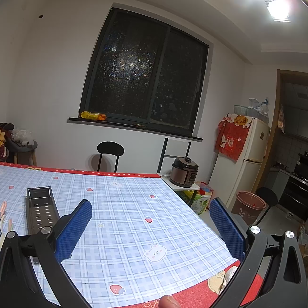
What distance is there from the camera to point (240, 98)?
1.972 meters

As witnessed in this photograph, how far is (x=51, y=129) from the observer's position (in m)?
1.138

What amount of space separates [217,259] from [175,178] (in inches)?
46.79

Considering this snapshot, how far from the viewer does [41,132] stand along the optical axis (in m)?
1.098

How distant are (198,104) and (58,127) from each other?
1697 millimetres

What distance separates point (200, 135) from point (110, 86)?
1.264 meters

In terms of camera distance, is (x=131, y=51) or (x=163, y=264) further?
(x=131, y=51)

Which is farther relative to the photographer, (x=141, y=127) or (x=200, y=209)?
(x=200, y=209)

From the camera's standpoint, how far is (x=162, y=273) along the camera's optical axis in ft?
0.841

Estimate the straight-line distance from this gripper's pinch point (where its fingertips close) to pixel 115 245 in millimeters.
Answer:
294

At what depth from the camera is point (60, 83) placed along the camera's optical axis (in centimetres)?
104.9

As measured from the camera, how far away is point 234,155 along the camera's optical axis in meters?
1.587

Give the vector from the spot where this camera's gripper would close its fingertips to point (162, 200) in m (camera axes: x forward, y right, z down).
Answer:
(0.475, 0.038, 0.156)

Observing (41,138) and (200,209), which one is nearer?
(41,138)

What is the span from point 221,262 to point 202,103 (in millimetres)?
1813

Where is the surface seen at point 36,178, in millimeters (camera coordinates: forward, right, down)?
(484, -517, 106)

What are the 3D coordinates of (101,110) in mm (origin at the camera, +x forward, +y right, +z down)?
(1391, -538, -454)

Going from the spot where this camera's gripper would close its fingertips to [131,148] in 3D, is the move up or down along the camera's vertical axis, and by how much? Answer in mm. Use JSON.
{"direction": "up", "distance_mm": 97}

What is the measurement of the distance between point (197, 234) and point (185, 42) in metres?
2.070

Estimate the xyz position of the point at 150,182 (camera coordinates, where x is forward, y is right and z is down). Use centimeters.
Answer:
(74.0, -2.0, 14.9)

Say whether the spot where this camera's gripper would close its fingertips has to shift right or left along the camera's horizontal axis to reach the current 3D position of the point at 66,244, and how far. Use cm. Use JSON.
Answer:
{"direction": "left", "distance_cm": 5.0}

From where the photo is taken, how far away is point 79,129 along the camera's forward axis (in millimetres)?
1260

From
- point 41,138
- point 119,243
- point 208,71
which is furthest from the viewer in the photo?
point 208,71

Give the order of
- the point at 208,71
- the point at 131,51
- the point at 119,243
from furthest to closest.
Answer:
the point at 208,71 > the point at 131,51 > the point at 119,243

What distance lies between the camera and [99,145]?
1239mm

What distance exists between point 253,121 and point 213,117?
60.1cm

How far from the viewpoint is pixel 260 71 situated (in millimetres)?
1589
